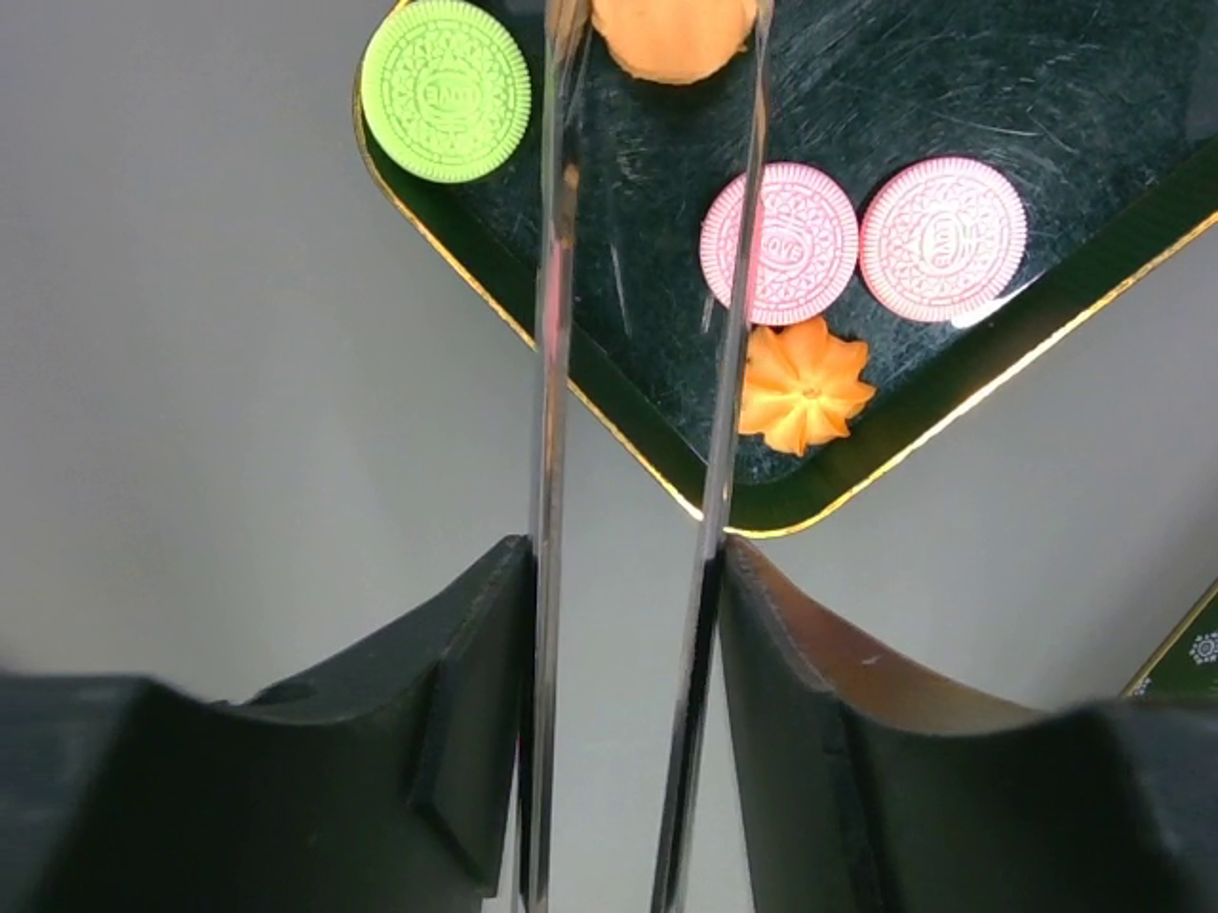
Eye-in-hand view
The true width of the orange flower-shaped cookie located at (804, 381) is 4.0 centimeters.
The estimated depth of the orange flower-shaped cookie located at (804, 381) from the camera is 21.8 centimeters.
